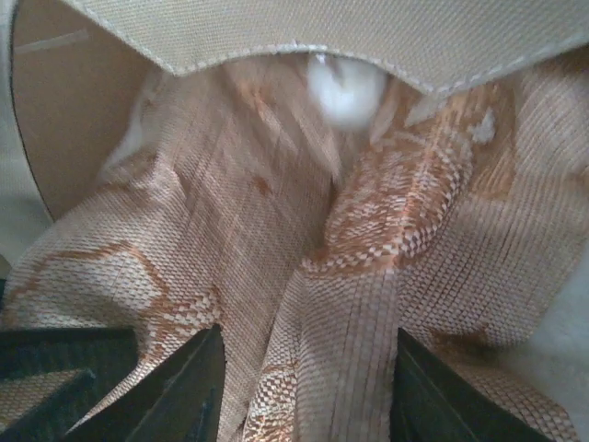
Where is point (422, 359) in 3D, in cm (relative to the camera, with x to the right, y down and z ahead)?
(2.7, 2.8, 7.4)

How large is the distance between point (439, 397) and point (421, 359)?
0.012 metres

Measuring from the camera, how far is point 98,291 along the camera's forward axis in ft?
0.388

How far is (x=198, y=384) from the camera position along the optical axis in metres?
0.079

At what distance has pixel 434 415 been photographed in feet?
0.211

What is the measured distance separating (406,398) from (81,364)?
84 mm

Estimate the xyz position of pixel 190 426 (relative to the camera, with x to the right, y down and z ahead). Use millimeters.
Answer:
(-22, 45, 79)

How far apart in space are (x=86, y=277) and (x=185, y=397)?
0.068 meters

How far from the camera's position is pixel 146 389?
0.208ft

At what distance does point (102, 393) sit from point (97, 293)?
1.29 inches

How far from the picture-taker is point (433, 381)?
6.6 centimetres

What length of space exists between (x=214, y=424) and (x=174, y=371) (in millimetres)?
33

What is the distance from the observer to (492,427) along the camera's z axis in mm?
53

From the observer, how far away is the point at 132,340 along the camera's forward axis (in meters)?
0.110

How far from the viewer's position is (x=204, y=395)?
3.33 inches

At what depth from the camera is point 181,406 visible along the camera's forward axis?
0.228ft

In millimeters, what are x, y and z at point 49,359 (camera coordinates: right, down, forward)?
(-62, 35, 91)
